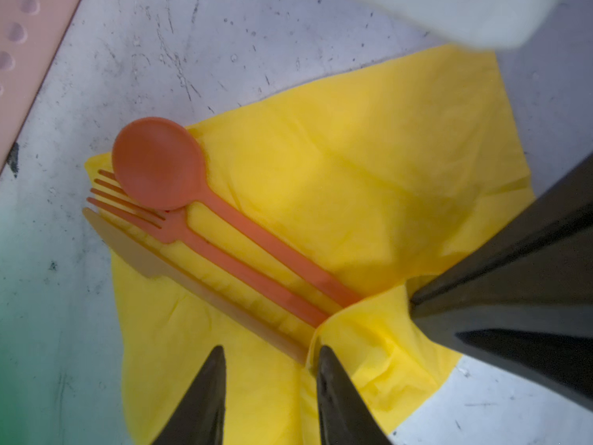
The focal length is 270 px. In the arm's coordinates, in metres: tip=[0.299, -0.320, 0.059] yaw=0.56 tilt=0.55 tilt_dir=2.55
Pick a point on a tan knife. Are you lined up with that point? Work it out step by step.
Tan knife: at (147, 262)
Spot straight below the gripper: (289, 325)
Gap right in the image ≈ -0.075 m
Gap up in the image ≈ 0.027 m
Image right, in the arm's axes = (cos(yaw), sin(yaw)) = (cos(0.56), sin(0.56)) = (0.847, 0.531)
Image up, in the arm's axes = (-sin(yaw), cos(yaw)) = (-0.531, 0.847)
Move = gap right × image right + gap up × image up = -0.075 × (0.847, 0.531) + 0.027 × (-0.531, 0.847) = (-0.078, -0.017) m
Goal = tip + move = (0.299, -0.320) + (-0.078, -0.017) = (0.221, -0.337) m
Length of the move = √((-0.078)² + (-0.017)²) = 0.080 m
Lined up (within 0.02 m)? 0.080 ≥ 0.02, so no
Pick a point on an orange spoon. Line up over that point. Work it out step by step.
Orange spoon: at (158, 157)
Spot straight below the gripper: (289, 325)
Gap right in the image ≈ -0.060 m
Gap up in the image ≈ 0.075 m
Image right, in the arm's axes = (cos(yaw), sin(yaw)) = (cos(0.56), sin(0.56)) = (0.847, 0.531)
Image up, in the arm's axes = (-sin(yaw), cos(yaw)) = (-0.531, 0.847)
Move = gap right × image right + gap up × image up = -0.060 × (0.847, 0.531) + 0.075 × (-0.531, 0.847) = (-0.091, 0.032) m
Goal = tip + move = (0.299, -0.320) + (-0.091, 0.032) = (0.208, -0.288) m
Length of the move = √((-0.091)² + 0.032²) = 0.096 m
Lined up to begin with (within 0.02 m)? 0.096 ≥ 0.02, so no
